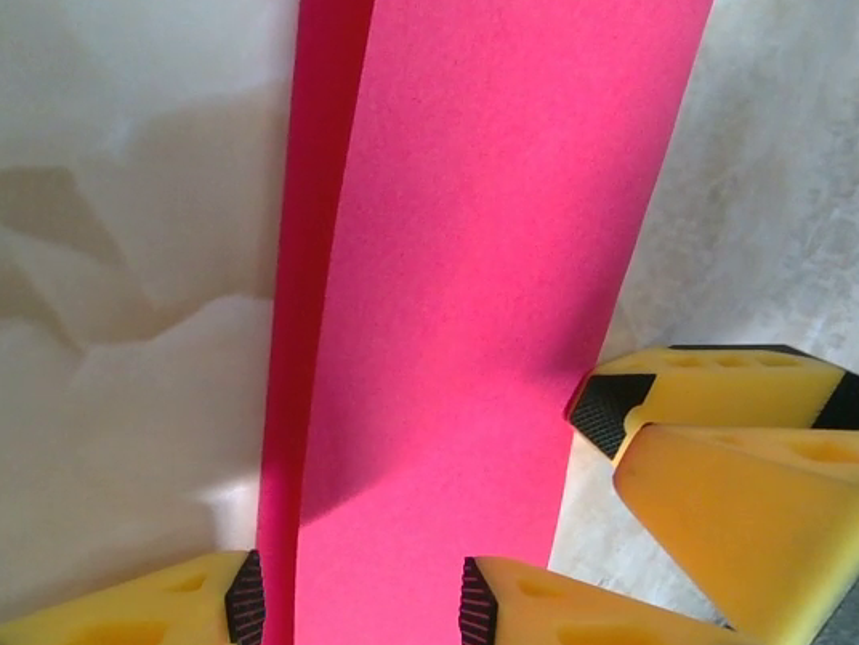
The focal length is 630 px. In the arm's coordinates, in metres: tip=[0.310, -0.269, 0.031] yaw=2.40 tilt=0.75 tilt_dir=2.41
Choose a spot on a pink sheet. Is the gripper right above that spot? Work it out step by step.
Pink sheet: pixel (520, 92)
Where the gripper would land: (306, 536)
Error right in the picture ≈ 0.045 m
Error up in the picture ≈ 0.066 m
Picture right, in the arm's axes = (cos(yaw), sin(yaw)) = (cos(2.40), sin(2.40)) = (-0.737, 0.675)
Picture up, in the arm's axes = (-sin(yaw), cos(yaw)) = (-0.675, -0.737)
Move = error right · picture right + error up · picture up = 0.045 · (-0.737, 0.675) + 0.066 · (-0.675, -0.737) = (-0.078, -0.018) m
Target = tip + move = (0.310, -0.269) + (-0.078, -0.018) = (0.232, -0.287) m
Length of the move = √((-0.078)² + (-0.018)²) = 0.080 m
Lined up (within 0.02 m)? 0.080 ≥ 0.02, so no
